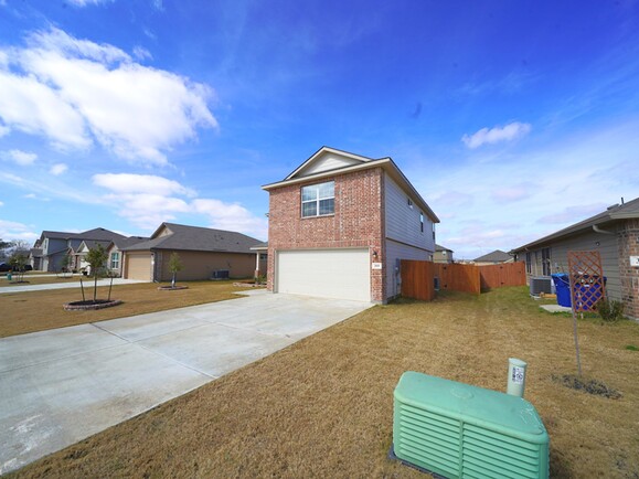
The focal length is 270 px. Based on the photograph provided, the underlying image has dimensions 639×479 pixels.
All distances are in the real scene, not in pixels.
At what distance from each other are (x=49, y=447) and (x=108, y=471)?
0.86 meters

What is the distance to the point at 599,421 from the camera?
3172 millimetres

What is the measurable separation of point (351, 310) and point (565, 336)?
220 inches

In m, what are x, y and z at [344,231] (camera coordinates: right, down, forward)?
(1.08, -0.36, 11.65)

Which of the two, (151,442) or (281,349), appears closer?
(151,442)

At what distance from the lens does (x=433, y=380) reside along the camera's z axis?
9.15ft

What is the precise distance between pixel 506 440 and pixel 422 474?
817mm

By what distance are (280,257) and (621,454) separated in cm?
1237

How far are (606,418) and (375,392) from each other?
2.64 m

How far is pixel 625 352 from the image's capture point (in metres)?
5.46

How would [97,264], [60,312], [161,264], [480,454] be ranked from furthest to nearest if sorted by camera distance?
1. [161,264]
2. [97,264]
3. [60,312]
4. [480,454]

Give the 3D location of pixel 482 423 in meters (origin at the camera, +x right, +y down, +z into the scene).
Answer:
(1.26, 1.42, 2.09)

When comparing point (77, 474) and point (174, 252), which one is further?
point (174, 252)

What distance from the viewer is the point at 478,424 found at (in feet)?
6.92

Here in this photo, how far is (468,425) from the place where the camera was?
215 cm

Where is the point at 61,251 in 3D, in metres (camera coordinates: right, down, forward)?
(-39.04, 1.76, 39.70)

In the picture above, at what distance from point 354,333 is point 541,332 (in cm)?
491

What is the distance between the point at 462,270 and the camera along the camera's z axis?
55.7 feet

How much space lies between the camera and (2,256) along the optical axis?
58.3 meters

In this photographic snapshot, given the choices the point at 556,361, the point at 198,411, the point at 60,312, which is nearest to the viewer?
the point at 198,411

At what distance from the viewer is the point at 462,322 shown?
8.09 metres

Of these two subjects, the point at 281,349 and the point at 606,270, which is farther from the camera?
the point at 606,270

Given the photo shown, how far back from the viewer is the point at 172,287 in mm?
17002
